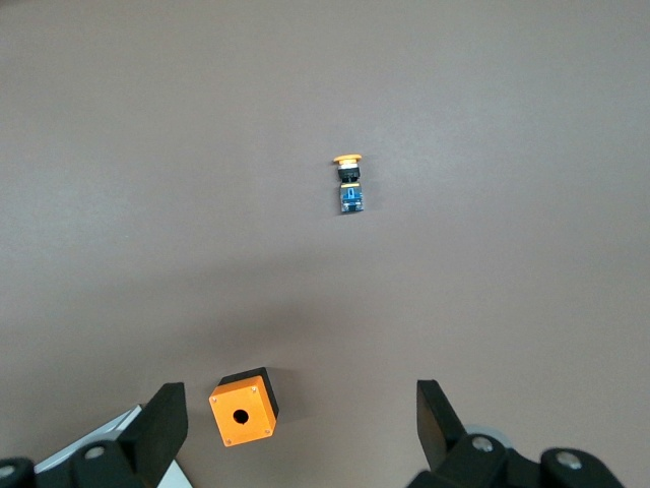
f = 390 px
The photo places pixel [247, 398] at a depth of 21.4 in.
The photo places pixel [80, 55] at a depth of 22.0 in.
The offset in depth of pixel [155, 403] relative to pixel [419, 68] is -16.3 in.
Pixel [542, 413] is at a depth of 23.5 in.
